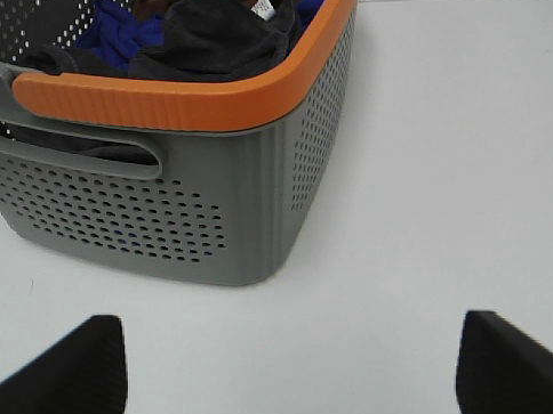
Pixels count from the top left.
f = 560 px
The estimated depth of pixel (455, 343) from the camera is 15 inches.
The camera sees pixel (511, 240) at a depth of 18 inches.
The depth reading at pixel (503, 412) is 4 inches.
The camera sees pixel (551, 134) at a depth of 21 inches.
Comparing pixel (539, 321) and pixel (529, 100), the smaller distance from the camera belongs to pixel (539, 321).
